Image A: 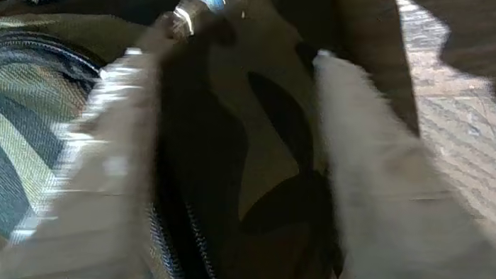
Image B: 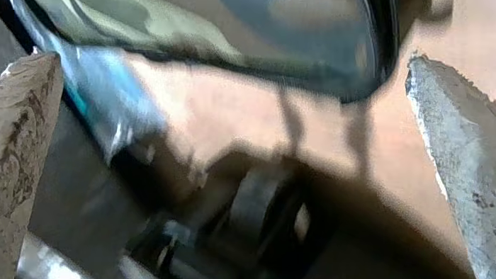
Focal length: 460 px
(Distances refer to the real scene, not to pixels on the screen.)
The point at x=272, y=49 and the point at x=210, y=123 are 499 millimetres apart.
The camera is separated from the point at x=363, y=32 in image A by 261 millimetres.
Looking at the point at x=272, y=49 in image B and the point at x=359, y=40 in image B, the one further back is the point at x=272, y=49 in image B.
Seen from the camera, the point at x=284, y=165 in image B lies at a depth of 679 millimetres.
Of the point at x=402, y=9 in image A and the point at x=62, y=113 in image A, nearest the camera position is the point at x=62, y=113 in image A.
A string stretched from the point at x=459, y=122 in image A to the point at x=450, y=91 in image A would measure 18 millimetres.
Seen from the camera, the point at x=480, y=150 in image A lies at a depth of 258 millimetres.
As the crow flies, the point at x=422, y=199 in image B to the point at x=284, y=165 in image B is 193 millimetres.
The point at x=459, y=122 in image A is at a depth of 258 millimetres.
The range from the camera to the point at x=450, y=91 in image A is 253 millimetres.
